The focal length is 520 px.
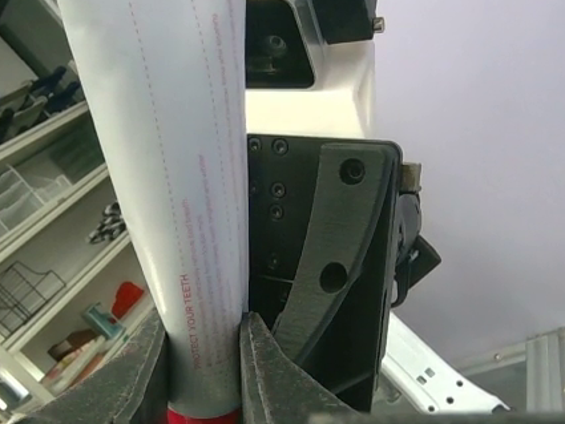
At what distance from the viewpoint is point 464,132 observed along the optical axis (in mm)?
625

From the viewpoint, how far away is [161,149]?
0.336 feet

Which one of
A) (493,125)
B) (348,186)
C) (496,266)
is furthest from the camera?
(496,266)

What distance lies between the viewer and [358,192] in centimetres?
15.9

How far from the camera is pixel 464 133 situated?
62.6cm

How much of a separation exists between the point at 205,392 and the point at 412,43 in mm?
543

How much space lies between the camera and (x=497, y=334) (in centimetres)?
75.7

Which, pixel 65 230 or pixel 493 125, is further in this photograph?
pixel 65 230

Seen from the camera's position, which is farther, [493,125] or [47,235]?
[47,235]

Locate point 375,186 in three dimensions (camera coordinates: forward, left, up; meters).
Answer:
(0.157, -0.027, 0.007)

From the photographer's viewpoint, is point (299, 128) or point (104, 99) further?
point (299, 128)

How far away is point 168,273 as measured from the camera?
114mm

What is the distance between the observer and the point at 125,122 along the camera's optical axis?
0.100 m

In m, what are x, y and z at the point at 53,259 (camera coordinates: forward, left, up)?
(2.243, 1.027, -0.212)

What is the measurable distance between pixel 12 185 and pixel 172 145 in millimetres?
2431

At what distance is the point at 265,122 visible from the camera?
19.5cm

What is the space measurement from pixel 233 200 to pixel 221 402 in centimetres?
5.5

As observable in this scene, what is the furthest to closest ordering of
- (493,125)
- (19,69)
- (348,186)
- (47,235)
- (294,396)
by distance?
(19,69)
(47,235)
(493,125)
(348,186)
(294,396)

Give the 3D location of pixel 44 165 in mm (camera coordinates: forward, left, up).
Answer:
(2462, 1160, 229)

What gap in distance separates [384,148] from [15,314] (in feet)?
7.281

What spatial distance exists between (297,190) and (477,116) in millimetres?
489

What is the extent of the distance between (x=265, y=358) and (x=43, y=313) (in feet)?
7.201

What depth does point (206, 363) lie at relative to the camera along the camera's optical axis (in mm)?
125
